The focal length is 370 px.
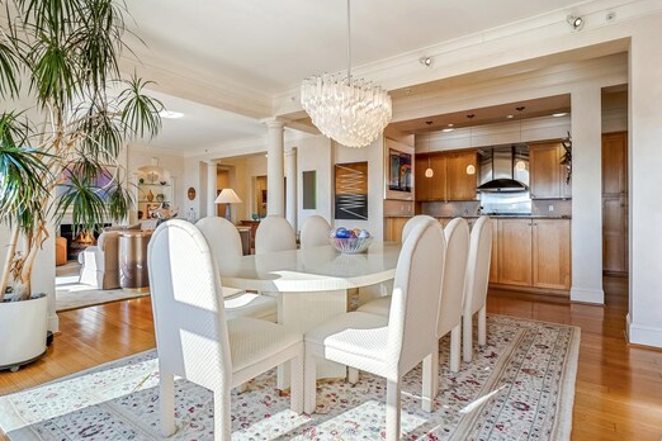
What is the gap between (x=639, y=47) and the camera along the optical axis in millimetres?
2851

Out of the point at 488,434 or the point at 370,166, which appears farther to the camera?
the point at 370,166

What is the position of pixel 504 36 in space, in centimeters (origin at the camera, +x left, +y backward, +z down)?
(-156, -330, -167)

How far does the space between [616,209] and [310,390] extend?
6290 millimetres

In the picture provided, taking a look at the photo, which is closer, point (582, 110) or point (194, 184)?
point (582, 110)

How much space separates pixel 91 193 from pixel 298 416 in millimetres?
1895

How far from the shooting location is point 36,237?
7.86 feet

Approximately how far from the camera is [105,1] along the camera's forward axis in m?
2.31

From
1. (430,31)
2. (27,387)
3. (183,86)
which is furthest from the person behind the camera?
(183,86)

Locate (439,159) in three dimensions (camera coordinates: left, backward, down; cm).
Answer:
(-193, -662, -112)

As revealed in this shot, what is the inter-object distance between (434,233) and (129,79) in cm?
350

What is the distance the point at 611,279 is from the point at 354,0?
18.5 ft

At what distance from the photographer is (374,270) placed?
188cm

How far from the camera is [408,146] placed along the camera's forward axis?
6.42 metres

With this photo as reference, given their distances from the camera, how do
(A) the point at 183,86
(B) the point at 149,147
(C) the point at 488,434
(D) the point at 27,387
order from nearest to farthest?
(C) the point at 488,434
(D) the point at 27,387
(A) the point at 183,86
(B) the point at 149,147

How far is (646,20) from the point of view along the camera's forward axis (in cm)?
283

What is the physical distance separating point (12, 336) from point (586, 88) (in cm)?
573

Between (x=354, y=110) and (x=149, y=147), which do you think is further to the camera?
(x=149, y=147)

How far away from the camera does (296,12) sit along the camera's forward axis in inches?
115

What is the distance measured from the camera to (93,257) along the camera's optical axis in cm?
479

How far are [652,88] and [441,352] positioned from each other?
100 inches

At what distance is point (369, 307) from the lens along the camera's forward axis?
2215mm

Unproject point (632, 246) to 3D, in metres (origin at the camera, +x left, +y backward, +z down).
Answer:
(-2.34, -2.96, 0.20)
